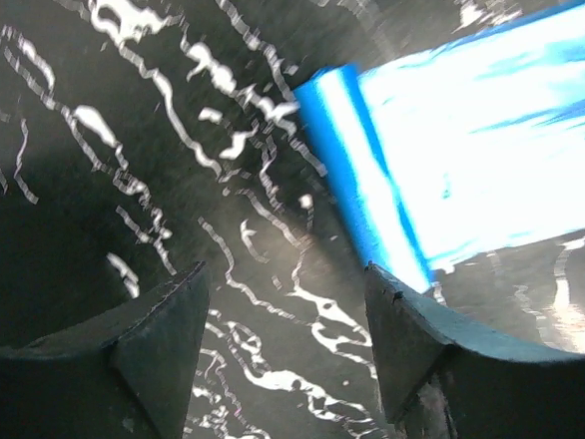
Point (310, 21) to point (145, 101), how far (cm)? Reply in plain English. Answer: roughly 9.4 cm
Quick one: depth of point (310, 21) (cm)? Reply in plain English. Answer: Point (310, 21) sits about 18.7 cm away.
Compute the depth of point (224, 43) in camera coordinates. Use cm. Reply in plain English. Answer: 19.3 cm from the camera.
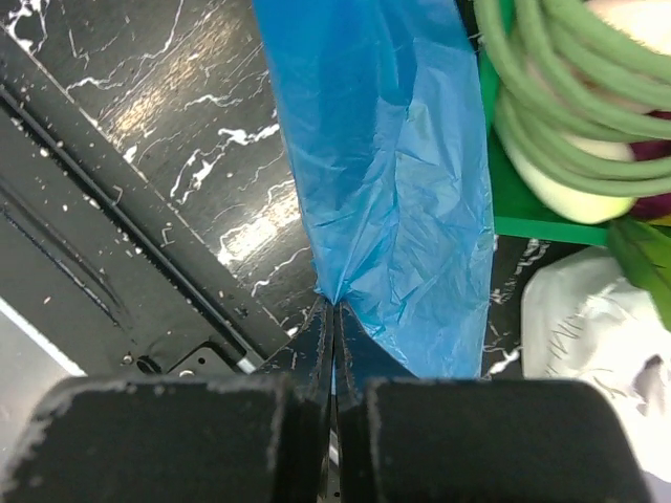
Point (563, 172) to point (593, 114), how far (cm)? Reply in plain English. Answer: roughly 3.3 cm
Quick one: depth of point (593, 114) (cm)? Reply in plain English. Answer: Point (593, 114) sits about 22.0 cm away.
Compute the depth of point (580, 70) in camera coordinates. Use cm. Reply in plain English. Answer: 21.7 cm from the camera.
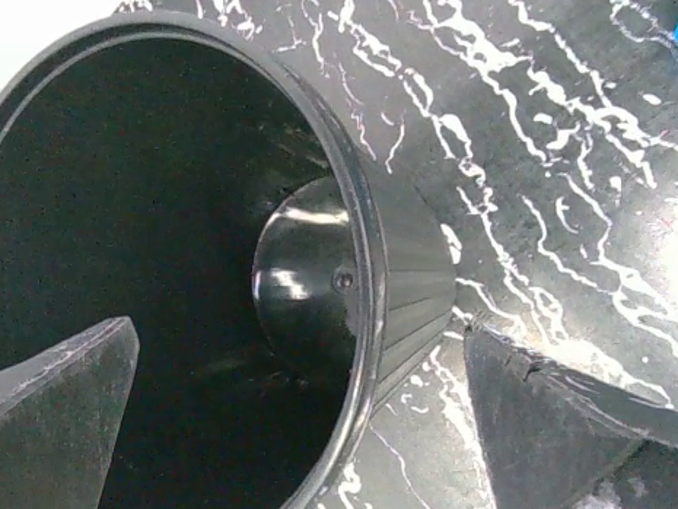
Point (254, 25) to point (404, 359), how far (cm)? Reply in plain English. Answer: roughly 37.2 cm
Quick one: depth of point (630, 99) (cm)? Reply in plain English. Answer: Point (630, 99) sits about 40.6 cm away.
Compute the depth of point (311, 295) in camera coordinates. Use cm. Reply in plain English. Answer: 48.2 cm from the camera.
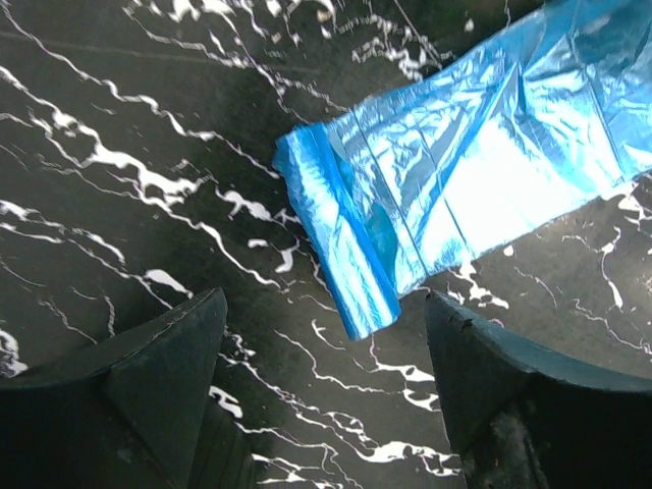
Point (28, 222) to point (133, 439), how far (cm)? Reply in plain English. Answer: roughly 22.5 cm
Quick one: depth of point (61, 412) (cm)? Reply in plain English. Answer: Point (61, 412) sits about 6.0 cm away.
Compute the depth of point (296, 163) in camera coordinates. Use cm. Reply in plain English. Answer: 19.8 cm from the camera.
